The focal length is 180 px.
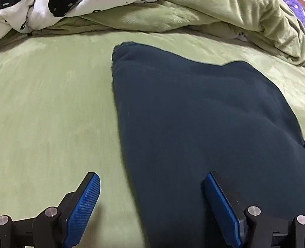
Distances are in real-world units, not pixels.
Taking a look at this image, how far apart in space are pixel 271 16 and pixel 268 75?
240mm

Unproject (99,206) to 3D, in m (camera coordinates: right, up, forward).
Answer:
(-0.050, -0.077, 0.153)

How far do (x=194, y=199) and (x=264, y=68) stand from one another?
19.09 inches

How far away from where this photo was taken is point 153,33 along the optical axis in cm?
44.7

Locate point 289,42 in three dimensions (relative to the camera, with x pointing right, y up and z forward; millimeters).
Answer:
(556, 338, 525)

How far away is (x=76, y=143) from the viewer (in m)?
0.195

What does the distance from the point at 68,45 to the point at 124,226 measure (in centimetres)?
39.4

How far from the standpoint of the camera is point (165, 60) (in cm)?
26.4

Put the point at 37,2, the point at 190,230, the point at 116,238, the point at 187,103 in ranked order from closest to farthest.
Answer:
the point at 190,230
the point at 116,238
the point at 187,103
the point at 37,2

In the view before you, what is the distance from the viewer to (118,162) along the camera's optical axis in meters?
0.188

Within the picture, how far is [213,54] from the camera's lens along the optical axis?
1.364 ft

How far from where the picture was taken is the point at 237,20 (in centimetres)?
44.3

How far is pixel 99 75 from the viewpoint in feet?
0.956

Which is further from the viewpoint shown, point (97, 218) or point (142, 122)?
point (142, 122)

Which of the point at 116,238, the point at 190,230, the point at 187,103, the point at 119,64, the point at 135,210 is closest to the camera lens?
the point at 190,230

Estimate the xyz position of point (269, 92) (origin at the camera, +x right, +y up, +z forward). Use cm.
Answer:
(17.9, 4.9, 23.3)

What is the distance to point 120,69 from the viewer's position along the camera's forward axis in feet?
0.818

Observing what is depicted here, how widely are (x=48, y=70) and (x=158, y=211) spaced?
30.8cm

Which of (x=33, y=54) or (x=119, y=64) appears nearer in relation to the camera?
(x=119, y=64)

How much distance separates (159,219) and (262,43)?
2.351 ft

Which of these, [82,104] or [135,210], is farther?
[82,104]

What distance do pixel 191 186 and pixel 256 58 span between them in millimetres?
529

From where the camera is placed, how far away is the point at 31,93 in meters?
0.244
